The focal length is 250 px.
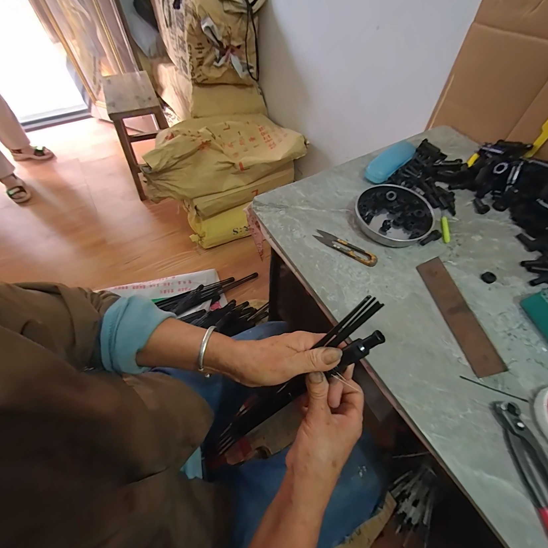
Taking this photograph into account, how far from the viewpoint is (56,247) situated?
1.502m

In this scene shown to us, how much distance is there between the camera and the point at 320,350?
10.67 inches

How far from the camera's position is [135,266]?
1.403 metres

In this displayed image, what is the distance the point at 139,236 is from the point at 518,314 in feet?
5.391

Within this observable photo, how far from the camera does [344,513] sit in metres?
0.393

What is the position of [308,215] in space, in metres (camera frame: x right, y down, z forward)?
(0.067, -0.114, 0.497)

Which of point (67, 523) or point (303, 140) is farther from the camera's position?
point (303, 140)

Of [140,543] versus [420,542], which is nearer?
[140,543]

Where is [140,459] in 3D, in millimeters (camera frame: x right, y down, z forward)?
(-120, 166, 229)

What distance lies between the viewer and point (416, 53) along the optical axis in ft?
4.098

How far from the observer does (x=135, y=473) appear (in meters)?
0.225

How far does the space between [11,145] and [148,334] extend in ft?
8.802

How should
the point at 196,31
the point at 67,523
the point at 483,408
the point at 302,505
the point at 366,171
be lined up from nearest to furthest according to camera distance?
1. the point at 67,523
2. the point at 302,505
3. the point at 483,408
4. the point at 366,171
5. the point at 196,31

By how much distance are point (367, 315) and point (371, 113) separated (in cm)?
148.8

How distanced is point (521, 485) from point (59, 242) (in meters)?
2.017

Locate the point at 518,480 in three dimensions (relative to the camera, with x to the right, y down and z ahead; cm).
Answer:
(28.0, 23.7, 29.2)

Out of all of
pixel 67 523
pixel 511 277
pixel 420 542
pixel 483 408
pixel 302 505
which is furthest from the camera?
pixel 420 542

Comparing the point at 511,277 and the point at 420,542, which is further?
the point at 420,542

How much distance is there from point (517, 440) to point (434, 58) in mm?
1646

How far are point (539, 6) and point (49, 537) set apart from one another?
99.6cm

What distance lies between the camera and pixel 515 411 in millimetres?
318

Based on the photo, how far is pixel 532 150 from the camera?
0.578 m

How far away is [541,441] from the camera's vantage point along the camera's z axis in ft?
1.031
